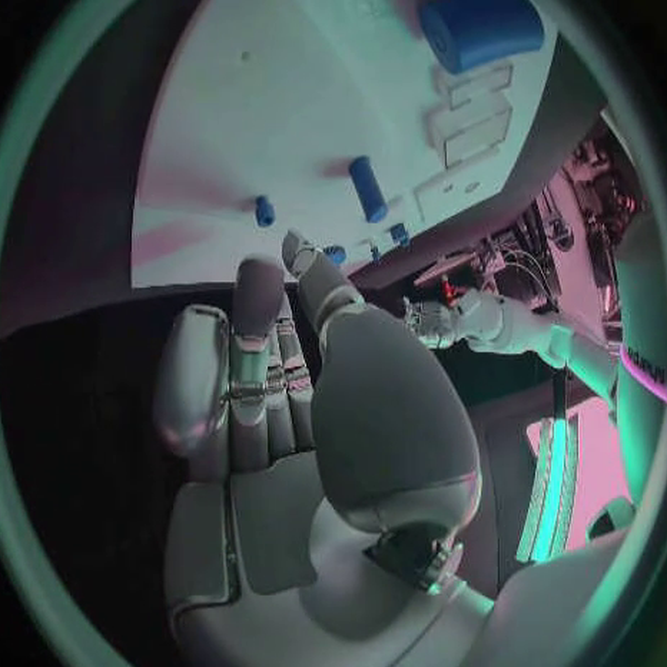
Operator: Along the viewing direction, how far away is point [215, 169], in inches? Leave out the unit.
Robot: 3.3
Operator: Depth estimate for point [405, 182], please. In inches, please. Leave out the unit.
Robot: 6.7
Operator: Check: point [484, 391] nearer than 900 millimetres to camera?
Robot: No
